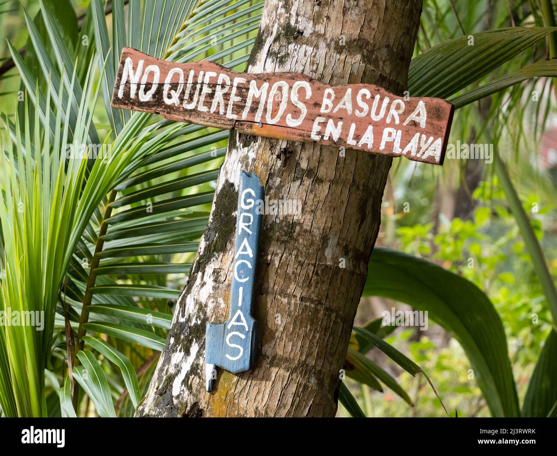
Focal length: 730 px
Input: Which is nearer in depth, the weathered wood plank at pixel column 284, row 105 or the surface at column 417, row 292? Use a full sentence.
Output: Between the weathered wood plank at pixel column 284, row 105 and the surface at column 417, row 292, the one that comes first in depth is the weathered wood plank at pixel column 284, row 105.
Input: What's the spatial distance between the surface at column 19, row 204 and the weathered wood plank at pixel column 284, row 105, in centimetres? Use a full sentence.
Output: The estimated distance from the weathered wood plank at pixel column 284, row 105 to the surface at column 19, row 204 is 55cm.
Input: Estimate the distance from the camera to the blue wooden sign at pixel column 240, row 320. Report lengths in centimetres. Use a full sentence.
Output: From where the picture was taken, the blue wooden sign at pixel column 240, row 320 is about 129cm away.
